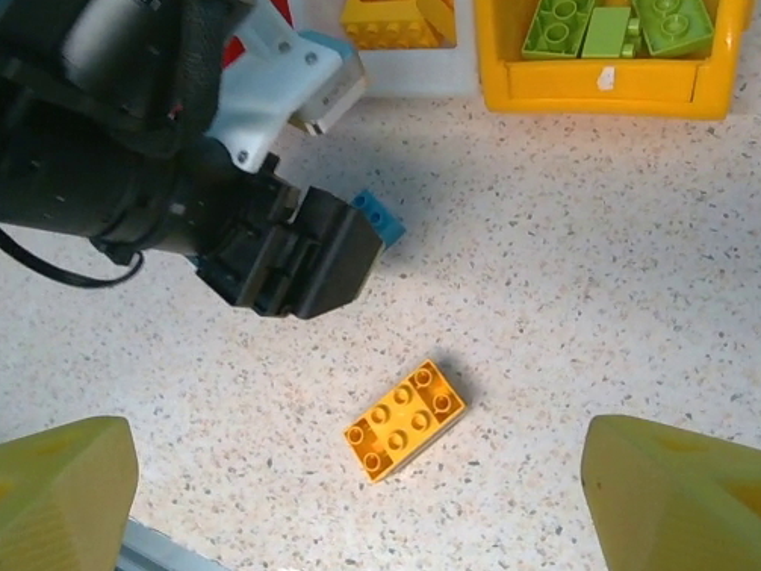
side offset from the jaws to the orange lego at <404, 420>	27 mm to the right
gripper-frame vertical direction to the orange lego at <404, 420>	down
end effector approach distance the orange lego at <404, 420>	162 mm
